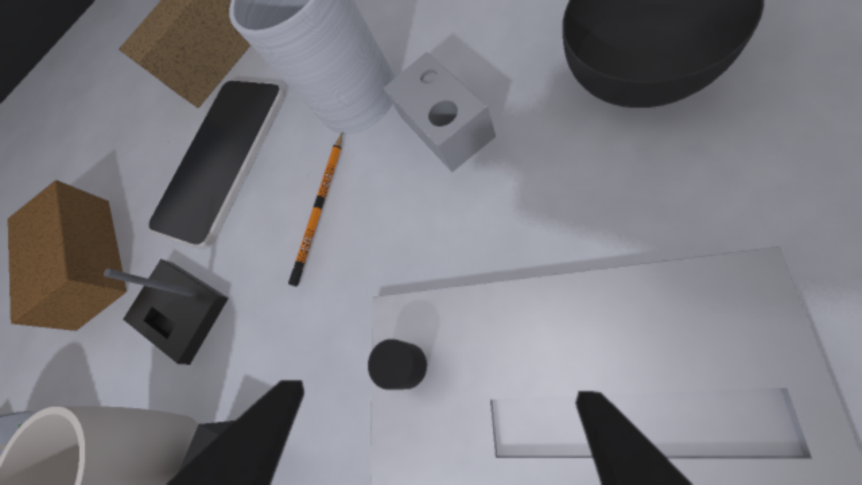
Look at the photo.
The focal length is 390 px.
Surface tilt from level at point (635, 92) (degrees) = 86
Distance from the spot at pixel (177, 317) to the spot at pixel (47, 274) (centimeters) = 11
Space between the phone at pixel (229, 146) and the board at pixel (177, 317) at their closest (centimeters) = 2
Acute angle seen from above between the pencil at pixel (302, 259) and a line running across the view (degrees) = 77
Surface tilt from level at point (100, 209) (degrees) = 90
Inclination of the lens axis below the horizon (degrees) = 63
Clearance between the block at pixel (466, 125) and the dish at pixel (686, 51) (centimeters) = 5
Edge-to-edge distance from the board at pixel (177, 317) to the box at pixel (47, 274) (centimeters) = 3
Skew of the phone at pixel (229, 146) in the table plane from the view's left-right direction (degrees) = 70
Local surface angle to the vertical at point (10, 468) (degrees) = 1
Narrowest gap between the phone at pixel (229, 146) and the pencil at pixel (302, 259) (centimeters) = 8
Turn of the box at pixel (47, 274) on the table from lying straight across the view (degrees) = 58
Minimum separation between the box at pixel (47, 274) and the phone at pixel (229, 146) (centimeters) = 4
